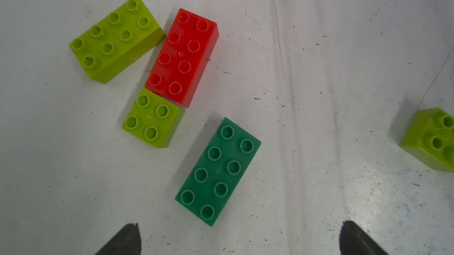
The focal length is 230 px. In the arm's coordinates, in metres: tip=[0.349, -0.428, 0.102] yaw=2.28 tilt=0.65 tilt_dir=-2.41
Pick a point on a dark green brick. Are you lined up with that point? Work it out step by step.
Dark green brick: pixel (218, 172)
Going straight down, the gripper lands at: (236, 194)
Gap right in the image ≈ -0.011 m
Gap up in the image ≈ 0.016 m
Image right, in the arm's axes = (cos(yaw), sin(yaw)) = (cos(2.28), sin(2.28)) = (-0.651, 0.759)
Image up, in the arm's axes = (-sin(yaw), cos(yaw)) = (-0.759, -0.651)
Move = gap right × image right + gap up × image up = -0.011 × (-0.651, 0.759) + 0.016 × (-0.759, -0.651) = (-0.005, -0.019) m
Target = tip + move = (0.349, -0.428) + (-0.005, -0.019) = (0.344, -0.447) m
Length of the move = √((-0.005)² + (-0.019)²) = 0.01965 m
Lined up (within 0.02 m)? 0.01965 < 0.02, so yes
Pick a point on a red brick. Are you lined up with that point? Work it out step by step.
Red brick: pixel (182, 57)
Going straight down, the gripper lands at: (236, 194)
Gap right in the image ≈ -0.038 m
Gap up in the image ≈ 0.092 m
Image right, in the arm's axes = (cos(yaw), sin(yaw)) = (cos(2.28), sin(2.28)) = (-0.651, 0.759)
Image up, in the arm's axes = (-sin(yaw), cos(yaw)) = (-0.759, -0.651)
Move = gap right × image right + gap up × image up = -0.038 × (-0.651, 0.759) + 0.092 × (-0.759, -0.651) = (-0.045, -0.089) m
Target = tip + move = (0.349, -0.428) + (-0.045, -0.089) = (0.304, -0.517) m
Length of the move = √((-0.045)² + (-0.089)²) = 0.100 m
Lined up (within 0.02 m)? 0.100 ≥ 0.02, so no
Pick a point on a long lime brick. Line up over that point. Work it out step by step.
Long lime brick: pixel (115, 38)
Going straight down, the gripper lands at: (236, 194)
Gap right in the image ≈ -0.088 m
Gap up in the image ≈ 0.106 m
Image right, in the arm's axes = (cos(yaw), sin(yaw)) = (cos(2.28), sin(2.28)) = (-0.651, 0.759)
Image up, in the arm's axes = (-sin(yaw), cos(yaw)) = (-0.759, -0.651)
Move = gap right × image right + gap up × image up = -0.088 × (-0.651, 0.759) + 0.106 × (-0.759, -0.651) = (-0.023, -0.136) m
Target = tip + move = (0.349, -0.428) + (-0.023, -0.136) = (0.326, -0.564) m
Length of the move = √((-0.023)² + (-0.136)²) = 0.138 m
Lined up already (within 0.02 m)? 0.138 ≥ 0.02, so no
